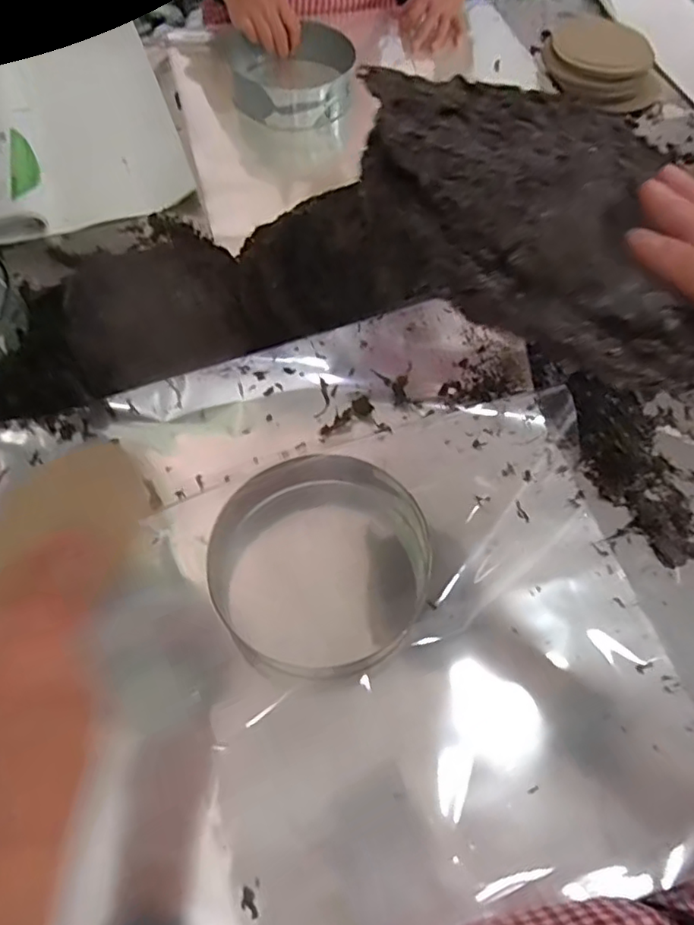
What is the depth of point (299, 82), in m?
0.758
